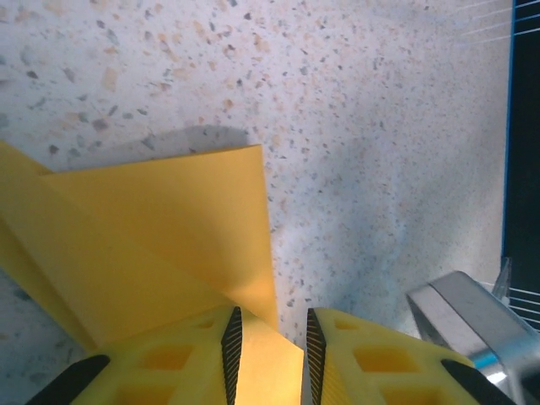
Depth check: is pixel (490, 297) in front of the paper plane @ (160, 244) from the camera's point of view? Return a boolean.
false
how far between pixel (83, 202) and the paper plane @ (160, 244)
~2.2 cm
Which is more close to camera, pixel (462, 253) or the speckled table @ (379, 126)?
the speckled table @ (379, 126)
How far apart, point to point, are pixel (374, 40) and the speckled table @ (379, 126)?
~4.5 cm
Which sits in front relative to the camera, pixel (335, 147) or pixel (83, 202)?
pixel (83, 202)
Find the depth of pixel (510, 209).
~55.5 cm
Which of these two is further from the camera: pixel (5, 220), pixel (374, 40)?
pixel (374, 40)
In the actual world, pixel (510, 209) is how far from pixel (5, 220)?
~67.6 cm
